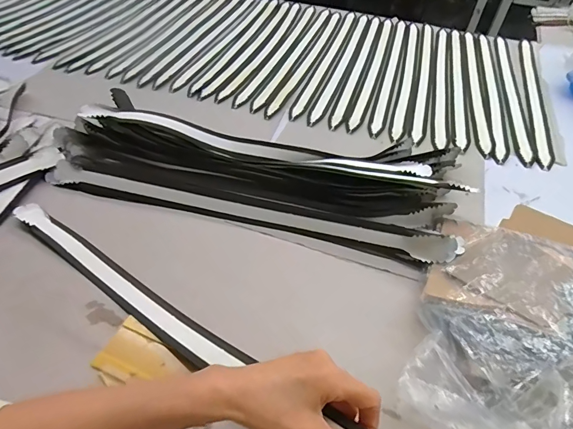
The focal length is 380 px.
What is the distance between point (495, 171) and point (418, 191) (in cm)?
22.1

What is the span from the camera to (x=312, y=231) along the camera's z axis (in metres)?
0.53

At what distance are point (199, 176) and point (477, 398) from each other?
1.434 feet

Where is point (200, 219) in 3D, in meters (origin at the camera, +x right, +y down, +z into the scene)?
(-0.123, 0.007, 0.540)

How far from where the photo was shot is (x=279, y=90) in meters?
0.82

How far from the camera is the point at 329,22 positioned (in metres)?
1.11

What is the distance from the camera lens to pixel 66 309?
438 mm

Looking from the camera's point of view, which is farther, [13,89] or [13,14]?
[13,14]

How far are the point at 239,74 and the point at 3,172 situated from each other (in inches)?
19.90

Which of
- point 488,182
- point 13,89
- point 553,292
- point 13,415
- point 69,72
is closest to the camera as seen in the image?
point 13,415

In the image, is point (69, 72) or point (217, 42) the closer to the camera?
point (69, 72)

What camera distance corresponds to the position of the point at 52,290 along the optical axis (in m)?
0.45

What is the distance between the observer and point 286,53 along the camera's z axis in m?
0.96

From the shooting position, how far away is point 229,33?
1.01 meters

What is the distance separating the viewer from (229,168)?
565 millimetres

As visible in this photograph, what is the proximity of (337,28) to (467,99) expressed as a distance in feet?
1.49

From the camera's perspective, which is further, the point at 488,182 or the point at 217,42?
the point at 217,42

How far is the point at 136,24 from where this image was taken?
104.8cm

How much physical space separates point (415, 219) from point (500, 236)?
11.4cm

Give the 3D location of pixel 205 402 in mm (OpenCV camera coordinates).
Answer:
(-58, 134, 270)

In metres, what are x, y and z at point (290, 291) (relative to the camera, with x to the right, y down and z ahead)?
(0.005, 0.104, 0.511)

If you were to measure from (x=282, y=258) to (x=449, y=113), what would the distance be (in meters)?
0.51

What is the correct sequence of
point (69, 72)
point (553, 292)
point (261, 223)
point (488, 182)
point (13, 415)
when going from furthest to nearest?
point (69, 72), point (488, 182), point (261, 223), point (553, 292), point (13, 415)
